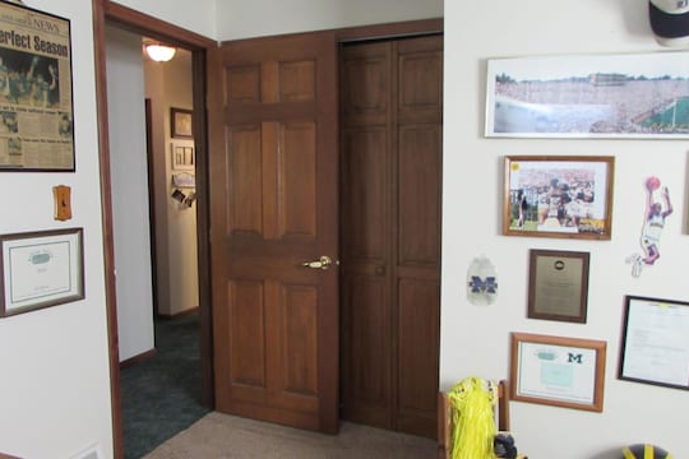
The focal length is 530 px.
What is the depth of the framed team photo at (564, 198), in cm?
183.7
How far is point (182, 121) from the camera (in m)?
5.289
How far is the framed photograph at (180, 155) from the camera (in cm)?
532.4
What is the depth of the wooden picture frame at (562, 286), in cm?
187.2
